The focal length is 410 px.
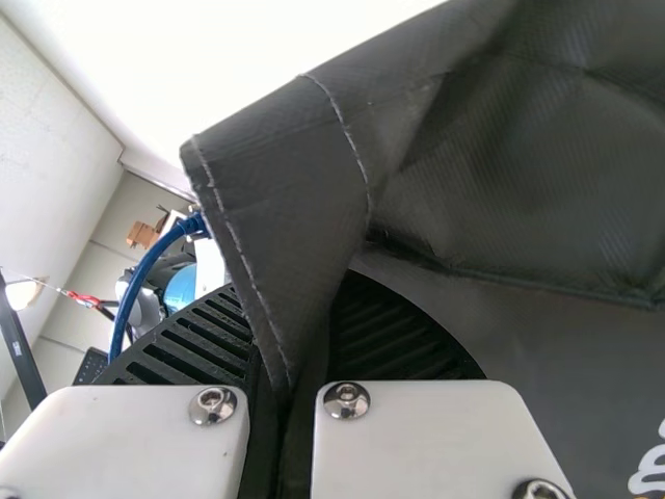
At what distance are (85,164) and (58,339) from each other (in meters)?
2.135

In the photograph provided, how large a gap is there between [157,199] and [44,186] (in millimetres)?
1183

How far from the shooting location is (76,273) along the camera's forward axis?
424.4 centimetres

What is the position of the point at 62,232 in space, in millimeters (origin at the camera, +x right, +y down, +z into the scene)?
(-2502, -152, 3743)

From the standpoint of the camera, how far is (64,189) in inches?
136.85

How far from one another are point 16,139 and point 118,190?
1.480 meters

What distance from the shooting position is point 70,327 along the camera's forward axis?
14.700 ft

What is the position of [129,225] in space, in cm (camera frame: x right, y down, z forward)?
(-217.7, -25.3, 433.8)

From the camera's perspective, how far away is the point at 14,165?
9.447 ft

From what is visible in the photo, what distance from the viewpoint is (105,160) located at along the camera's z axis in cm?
379.7

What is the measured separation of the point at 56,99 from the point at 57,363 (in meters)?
2.966

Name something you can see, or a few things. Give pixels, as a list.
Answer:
- bag (498, 188)

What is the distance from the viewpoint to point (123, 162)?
395.3 cm

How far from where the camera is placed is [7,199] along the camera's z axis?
2969 millimetres

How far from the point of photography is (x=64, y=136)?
3.182 metres
